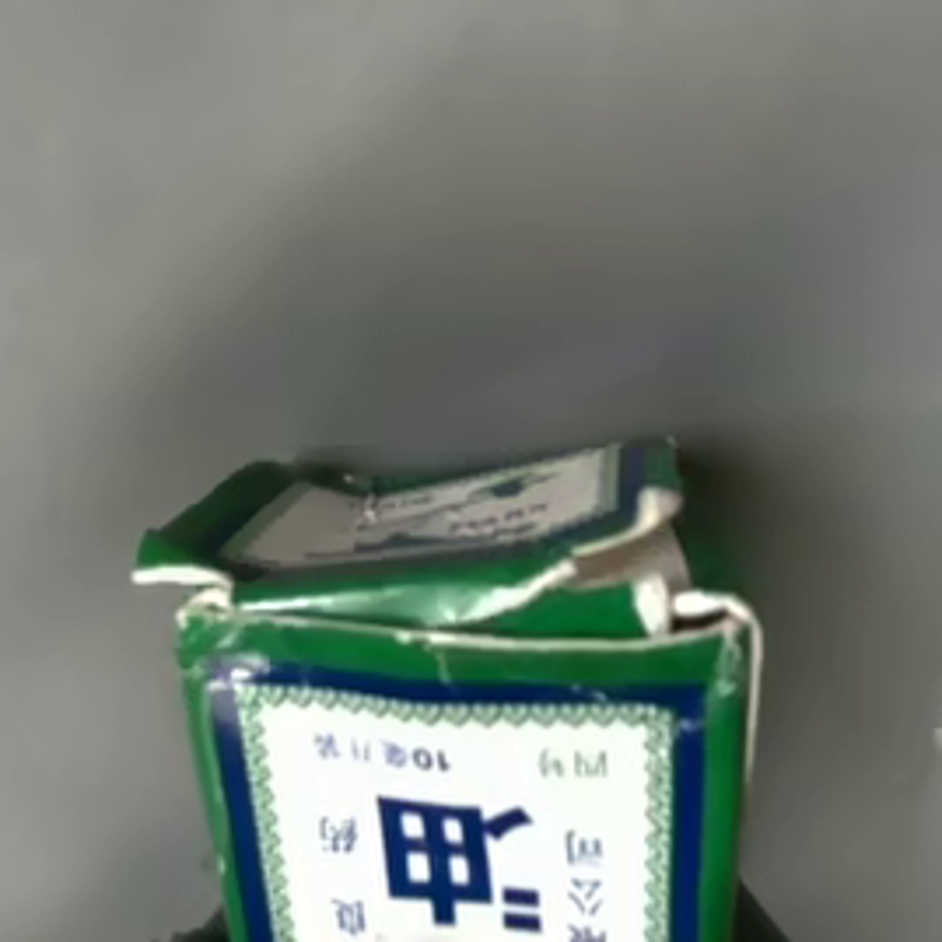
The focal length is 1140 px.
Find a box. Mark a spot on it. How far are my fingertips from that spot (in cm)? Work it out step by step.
Where the fingertips would meet: at (489, 922), depth ≈ 9.5 cm
Box: at (467, 653), depth ≈ 6.1 cm
Forward = object depth - fingertip depth = 6.1 - 9.5 = -3.4 cm
Right of the fingertips ≈ -0.1 cm
Down from the fingertips ≈ -2.7 cm
Distance = √(forward² + right² + down²) = √((-3.4)² + (-0.1)² + (-2.7)²) = 4.3 cm
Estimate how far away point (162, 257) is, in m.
0.080
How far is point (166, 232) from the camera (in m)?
0.080
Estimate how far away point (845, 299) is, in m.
0.081
